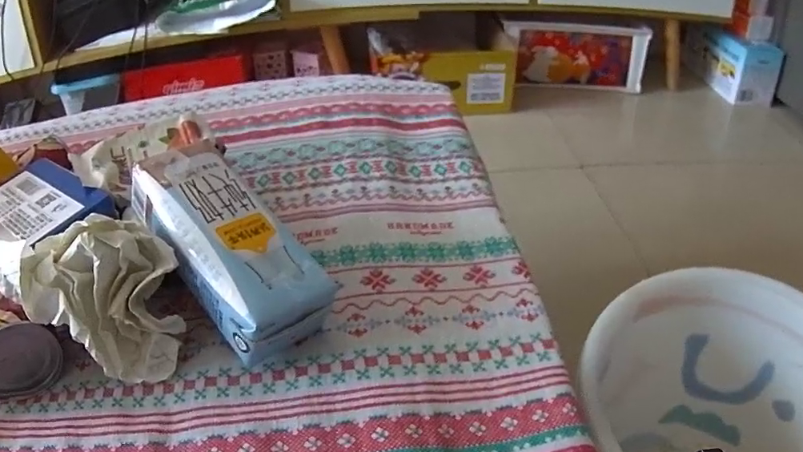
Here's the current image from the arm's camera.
The white bin at (732, 361) won't move. To reach it, does the light-blue milk carton at (265, 292) go up or down in the image?
Answer: Down
Is the white bin at (732, 361) to the right of the light-blue milk carton at (265, 292) or to the left of it, in the image?
Answer: Right
Is the width of the light-blue milk carton at (265, 292) greater than 10 cm? (yes/no)
Answer: No
Is the white bin at (732, 361) closer to the camera than the light-blue milk carton at (265, 292)? Answer closer if so, farther if not.
Answer: Farther
